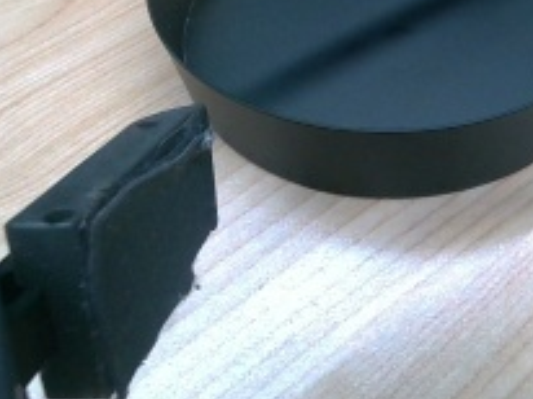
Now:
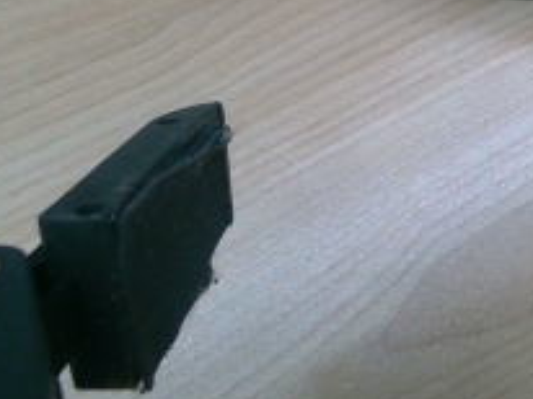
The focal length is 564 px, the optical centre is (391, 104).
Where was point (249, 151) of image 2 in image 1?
out of view
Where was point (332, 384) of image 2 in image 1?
out of view
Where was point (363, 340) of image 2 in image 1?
out of view
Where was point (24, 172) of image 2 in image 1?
out of view
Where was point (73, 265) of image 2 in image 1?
on the gripper
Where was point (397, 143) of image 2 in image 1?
out of view
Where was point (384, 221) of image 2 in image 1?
out of view
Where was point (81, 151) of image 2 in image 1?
out of view
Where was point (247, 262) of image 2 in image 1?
out of view
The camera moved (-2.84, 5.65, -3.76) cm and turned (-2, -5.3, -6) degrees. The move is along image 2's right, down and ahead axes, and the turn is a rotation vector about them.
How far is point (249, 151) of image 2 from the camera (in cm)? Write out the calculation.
Same point in image 1: out of view, so can't triangulate
Depth ≈ 15.8 cm
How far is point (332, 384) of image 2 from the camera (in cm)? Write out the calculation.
Same point in image 1: out of view, so can't triangulate
Depth ≈ 12.0 cm
